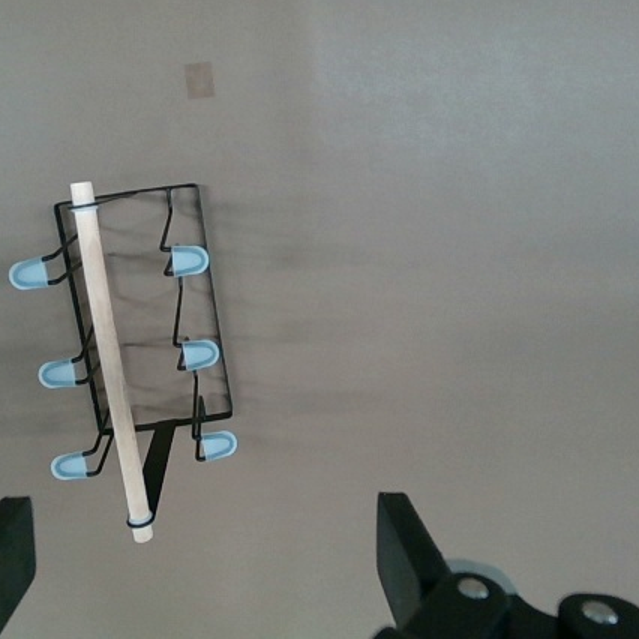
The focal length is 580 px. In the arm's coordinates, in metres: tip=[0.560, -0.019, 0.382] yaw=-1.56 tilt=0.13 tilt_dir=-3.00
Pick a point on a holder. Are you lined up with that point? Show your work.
Holder: at (162, 453)
Spot straight below the gripper: (226, 262)
Gap right in the picture ≈ -0.059 m
Gap up in the picture ≈ -0.154 m
Picture right, in the arm's axes = (cos(yaw), sin(yaw)) = (cos(-1.56), sin(-1.56)) = (0.011, -1.000)
Picture up, in the arm's axes = (-sin(yaw), cos(yaw)) = (1.000, 0.011)
Move = gap right * picture right + gap up * picture up = -0.059 * (0.011, -1.000) + (-0.154) * (1.000, 0.011) = (-0.155, 0.057) m
Target = tip + move = (0.560, -0.019) + (-0.155, 0.057) = (0.405, 0.038) m
Length of the move = sqrt((-0.155)^2 + 0.057^2) = 0.165 m
Lined up (within 0.02 m)? 0.165 >= 0.02, so no
